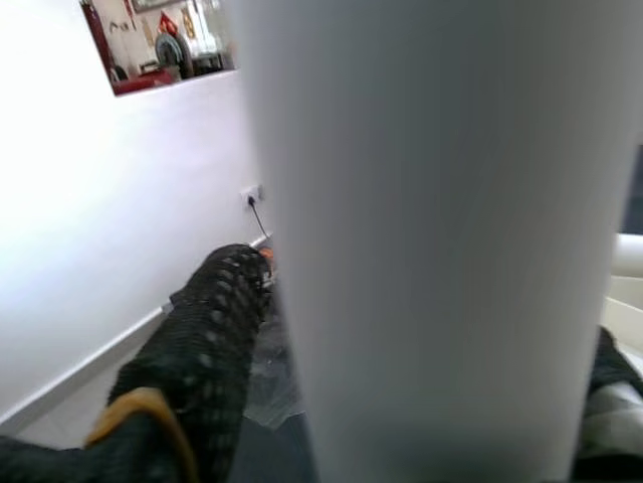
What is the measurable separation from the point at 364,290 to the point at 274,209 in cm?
1.9

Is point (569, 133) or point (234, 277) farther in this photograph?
point (234, 277)

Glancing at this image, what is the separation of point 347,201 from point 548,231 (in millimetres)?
28

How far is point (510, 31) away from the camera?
0.151 ft

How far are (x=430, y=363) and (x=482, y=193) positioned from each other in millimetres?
28

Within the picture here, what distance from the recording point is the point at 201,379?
64 millimetres

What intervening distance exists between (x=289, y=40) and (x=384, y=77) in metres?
0.013

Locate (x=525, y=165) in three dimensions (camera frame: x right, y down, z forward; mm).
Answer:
(26, -9, 52)

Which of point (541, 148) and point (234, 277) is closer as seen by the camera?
point (541, 148)

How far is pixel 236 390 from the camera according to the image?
0.068 metres

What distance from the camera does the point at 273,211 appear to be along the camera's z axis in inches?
2.59

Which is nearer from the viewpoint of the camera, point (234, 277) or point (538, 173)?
point (538, 173)

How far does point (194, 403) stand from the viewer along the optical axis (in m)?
0.063

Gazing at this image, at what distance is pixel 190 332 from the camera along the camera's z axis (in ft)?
0.218

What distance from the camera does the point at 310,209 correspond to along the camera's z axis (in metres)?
0.060

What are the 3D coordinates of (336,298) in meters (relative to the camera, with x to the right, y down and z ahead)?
(0.002, 0.010, 0.064)

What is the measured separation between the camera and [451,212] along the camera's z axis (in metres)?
0.054

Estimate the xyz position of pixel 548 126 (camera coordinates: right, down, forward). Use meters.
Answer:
(0.028, -0.014, 0.050)

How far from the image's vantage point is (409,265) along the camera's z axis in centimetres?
5.8
